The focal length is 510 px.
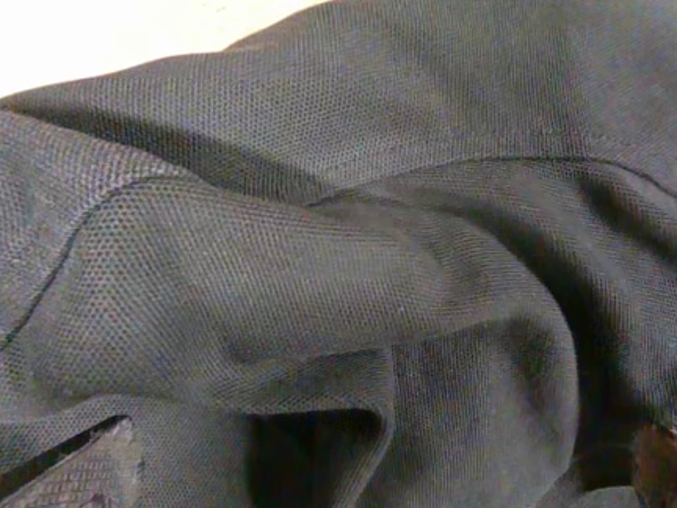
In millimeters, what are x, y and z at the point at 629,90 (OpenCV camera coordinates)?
(75, -42, 124)

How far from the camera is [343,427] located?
0.398ft

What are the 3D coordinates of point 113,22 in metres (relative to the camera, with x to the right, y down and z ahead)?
(-0.053, -0.055, 0.127)

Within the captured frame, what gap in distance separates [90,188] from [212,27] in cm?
6.7

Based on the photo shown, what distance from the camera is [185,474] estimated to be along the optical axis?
0.121 meters

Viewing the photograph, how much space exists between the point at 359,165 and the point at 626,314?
7.8 cm

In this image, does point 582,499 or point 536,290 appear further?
point 582,499

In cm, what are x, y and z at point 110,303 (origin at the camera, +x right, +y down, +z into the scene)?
(-3.6, 0.8, 8.5)

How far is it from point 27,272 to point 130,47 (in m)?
0.068

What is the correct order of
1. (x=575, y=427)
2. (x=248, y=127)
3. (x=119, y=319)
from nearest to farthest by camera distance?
(x=119, y=319), (x=248, y=127), (x=575, y=427)

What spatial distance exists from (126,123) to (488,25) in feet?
0.281

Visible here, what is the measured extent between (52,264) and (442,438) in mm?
90

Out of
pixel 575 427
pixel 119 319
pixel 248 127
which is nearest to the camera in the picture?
pixel 119 319

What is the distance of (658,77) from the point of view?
0.126 m

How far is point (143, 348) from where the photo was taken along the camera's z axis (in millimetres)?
88

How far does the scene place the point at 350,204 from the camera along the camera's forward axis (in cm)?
11.6

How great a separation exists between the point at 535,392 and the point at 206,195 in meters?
0.093

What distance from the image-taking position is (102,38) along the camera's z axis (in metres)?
0.127

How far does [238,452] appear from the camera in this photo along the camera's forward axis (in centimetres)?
12.7

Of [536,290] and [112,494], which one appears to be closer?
[112,494]

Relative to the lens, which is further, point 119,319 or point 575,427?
point 575,427

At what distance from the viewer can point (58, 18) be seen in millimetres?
125

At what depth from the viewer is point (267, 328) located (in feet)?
0.314
